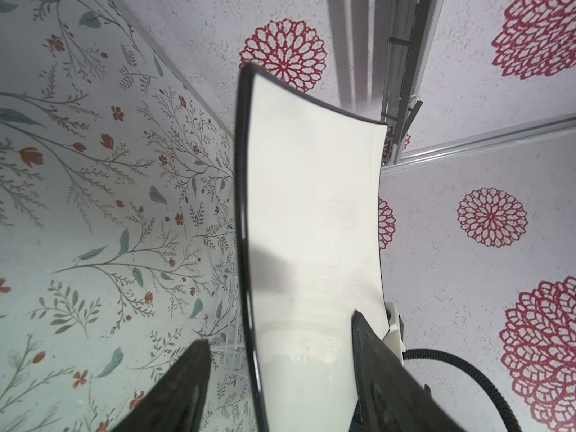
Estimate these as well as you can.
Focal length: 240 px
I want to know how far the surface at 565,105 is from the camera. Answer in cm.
66.2 cm.
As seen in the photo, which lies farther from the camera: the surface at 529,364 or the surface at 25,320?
The surface at 529,364.
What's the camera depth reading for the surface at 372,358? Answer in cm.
9.2 cm.
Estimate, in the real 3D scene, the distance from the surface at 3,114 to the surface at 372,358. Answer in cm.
29.5 cm.
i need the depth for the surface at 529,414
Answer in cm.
59.9 cm.
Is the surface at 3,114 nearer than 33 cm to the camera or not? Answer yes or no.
Yes.
